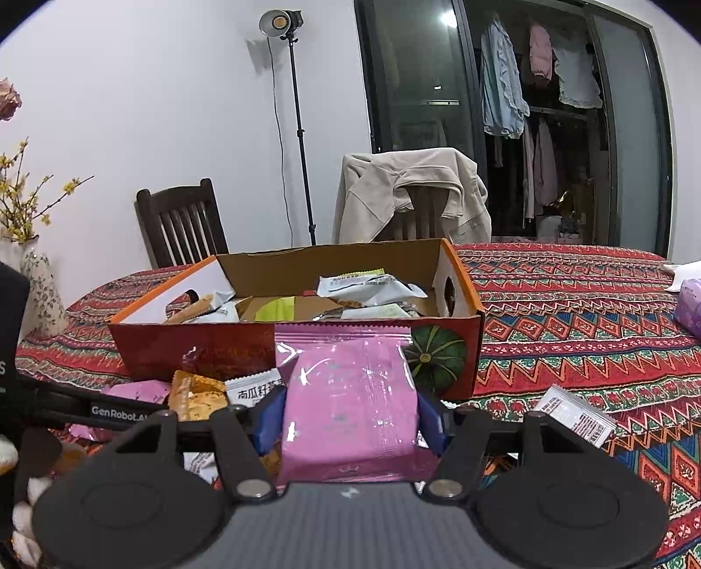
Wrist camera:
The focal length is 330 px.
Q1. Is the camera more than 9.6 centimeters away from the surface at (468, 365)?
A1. yes

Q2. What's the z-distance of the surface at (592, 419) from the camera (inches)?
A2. I'd estimate 7 inches.

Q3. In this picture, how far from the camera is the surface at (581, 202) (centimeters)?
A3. 289 centimeters, roughly.

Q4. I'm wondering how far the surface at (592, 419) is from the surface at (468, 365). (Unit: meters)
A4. 0.10 meters

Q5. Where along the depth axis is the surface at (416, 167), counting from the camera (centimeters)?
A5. 105 centimeters.

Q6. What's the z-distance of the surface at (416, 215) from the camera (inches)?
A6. 45 inches, roughly.

